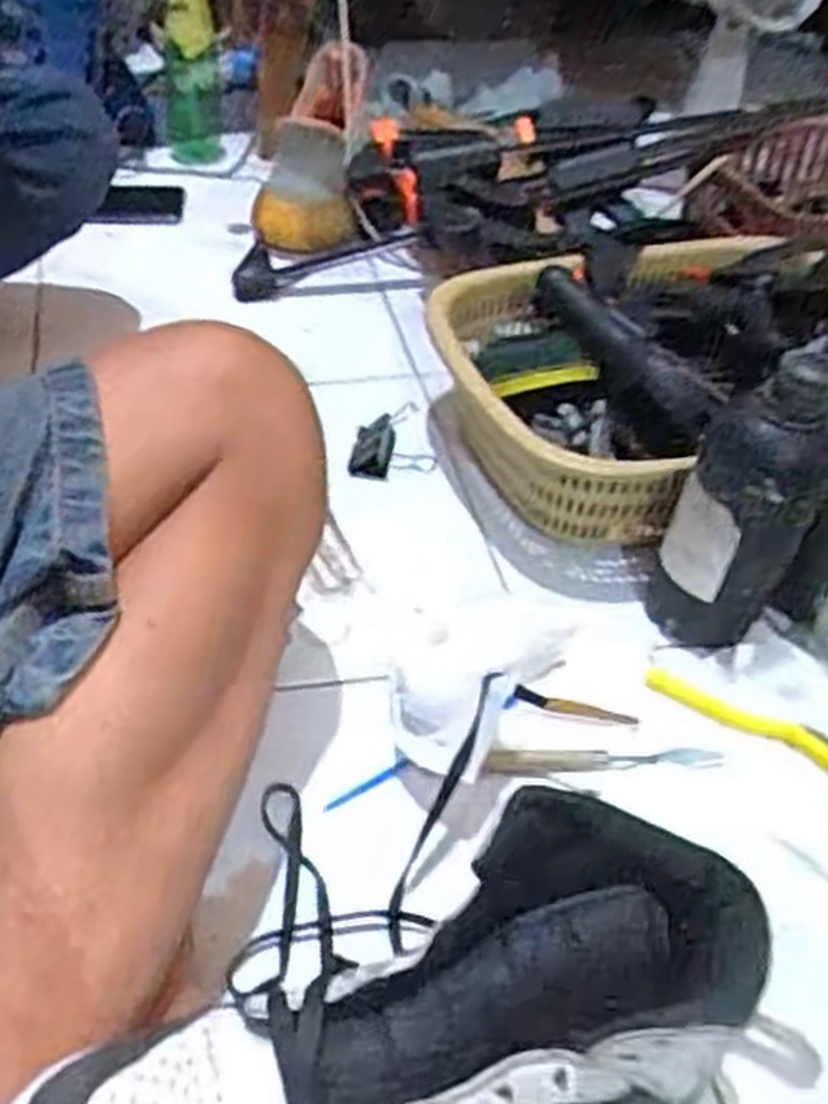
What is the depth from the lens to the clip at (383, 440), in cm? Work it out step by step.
Edge pixels: (347, 460), (436, 460)
Physical span across the view ≈ 6.2 cm
Span in pixels = 436 − 347 = 89 px
Focal length ≈ 1040 px
Distance = focal length × physical span ÷ span in pixels = 1040 × 6.2 ÷ 89 = 72.4 cm
